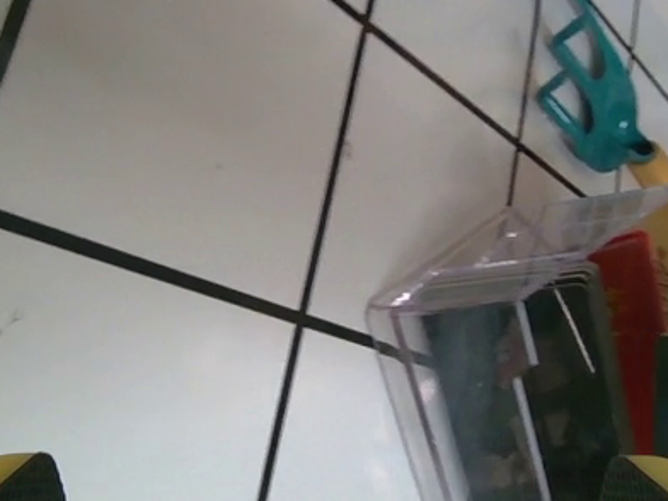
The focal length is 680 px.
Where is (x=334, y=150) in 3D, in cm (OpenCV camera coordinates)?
(0.0, -3.1, 21.1)

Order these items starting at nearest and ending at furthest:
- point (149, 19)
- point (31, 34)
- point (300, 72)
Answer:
point (31, 34), point (149, 19), point (300, 72)

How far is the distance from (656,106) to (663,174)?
0.202ft

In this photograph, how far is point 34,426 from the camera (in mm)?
145

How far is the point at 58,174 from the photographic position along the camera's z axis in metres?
0.15

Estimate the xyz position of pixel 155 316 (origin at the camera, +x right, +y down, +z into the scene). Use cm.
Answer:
(-4.4, 1.6, 16.6)

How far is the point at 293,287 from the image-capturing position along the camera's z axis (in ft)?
0.65

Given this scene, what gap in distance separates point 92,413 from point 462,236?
153mm

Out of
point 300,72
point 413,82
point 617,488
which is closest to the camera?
point 617,488

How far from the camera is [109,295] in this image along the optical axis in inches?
6.20

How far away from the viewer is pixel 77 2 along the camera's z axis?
0.15 metres

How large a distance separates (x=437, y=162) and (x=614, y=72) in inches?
5.97

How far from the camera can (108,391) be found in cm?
15.7

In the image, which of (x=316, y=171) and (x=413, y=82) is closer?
(x=316, y=171)

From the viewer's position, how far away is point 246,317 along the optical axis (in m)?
0.18

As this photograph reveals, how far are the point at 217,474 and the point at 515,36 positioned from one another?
21.7 centimetres

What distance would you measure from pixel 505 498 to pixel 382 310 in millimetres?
80

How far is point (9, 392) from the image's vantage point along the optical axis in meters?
0.14

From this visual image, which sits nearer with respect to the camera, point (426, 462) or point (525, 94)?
point (426, 462)

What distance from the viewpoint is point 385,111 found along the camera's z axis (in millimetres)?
228

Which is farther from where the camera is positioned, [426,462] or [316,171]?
[426,462]

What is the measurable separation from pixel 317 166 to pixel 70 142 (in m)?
0.08

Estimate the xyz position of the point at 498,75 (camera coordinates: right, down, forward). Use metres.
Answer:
(0.068, -0.072, 0.279)
